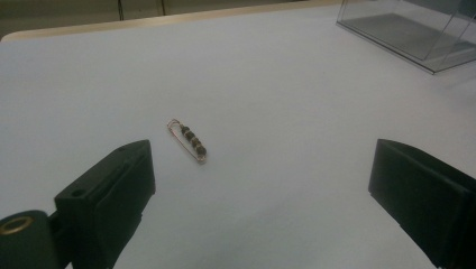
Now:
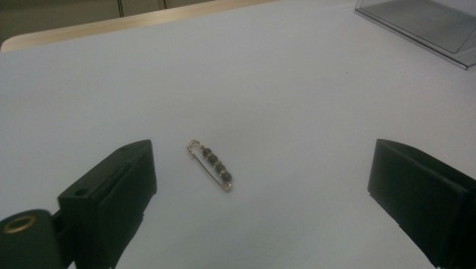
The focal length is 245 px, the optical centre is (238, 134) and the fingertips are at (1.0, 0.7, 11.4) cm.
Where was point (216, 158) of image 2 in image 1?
[193, 135]
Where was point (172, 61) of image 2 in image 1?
[164, 56]
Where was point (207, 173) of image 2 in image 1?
[183, 147]
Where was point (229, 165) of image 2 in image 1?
[205, 142]
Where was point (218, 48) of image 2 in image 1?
[208, 48]
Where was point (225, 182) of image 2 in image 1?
[199, 155]
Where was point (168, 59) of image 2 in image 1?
[160, 55]
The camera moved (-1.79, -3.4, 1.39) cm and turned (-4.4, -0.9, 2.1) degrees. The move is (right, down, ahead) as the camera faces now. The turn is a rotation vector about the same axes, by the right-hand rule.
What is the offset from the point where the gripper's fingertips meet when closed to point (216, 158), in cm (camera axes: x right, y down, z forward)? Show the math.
Match in image 1: (193, 135)
Lens distortion: small
Without the rotation = (193, 135) rotated by (4.4, 0.9, -2.1) degrees = (197, 118)
Parallax in y = 118 - 158 = -40 px
Pixels from centre = 118 - 134 = -16 px
Depth = (focal length · move down - pixels from centre · move ahead) / parallax = (245 · (-3.4) - (-16) · 1.39) / (-40) = (-833 - (-22.24)) / (-40) = -810.76 / (-40) = 20.3 cm
Right of the camera = (x - centre x) · depth / focal length = (216 - 238) · 20.3 / 245 = -1.8 cm
Down from the camera = (y - centre y) · depth / focal length = (158 - 134) · 20.3 / 245 = 2.0 cm
From the fingertips = (right, down, depth) - fingertips = (-1.8, 2.0, 20.3) - (1.0, 0.7, 11.4) = (-2.8, 1.3, 8.9) cm
Between the fingers? no
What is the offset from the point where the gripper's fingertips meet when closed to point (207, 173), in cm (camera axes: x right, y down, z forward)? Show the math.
Match in image 1: (183, 147)
Lens distortion: small
Without the rotation = (183, 147) rotated by (4.4, 0.9, -2.1) degrees = (187, 130)
Parallax in y = 130 - 173 = -43 px
Pixels from centre = 130 - 134 = -4 px
Depth = (focal length · move down - pixels from centre · move ahead) / parallax = (245 · (-3.4) - (-4) · 1.39) / (-43) = (-833 - (-5.56)) / (-43) = -827.44 / (-43) = 19.2 cm
Right of the camera = (x - centre x) · depth / focal length = (207 - 238) · 19.2 / 245 = -2.4 cm
Down from the camera = (y - centre y) · depth / focal length = (173 - 134) · 19.2 / 245 = 3.1 cm
From the fingertips = (right, down, depth) - fingertips = (-2.4, 3.1, 19.2) - (1.0, 0.7, 11.4) = (-3.4, 2.4, 7.8) cm
Between the fingers? no
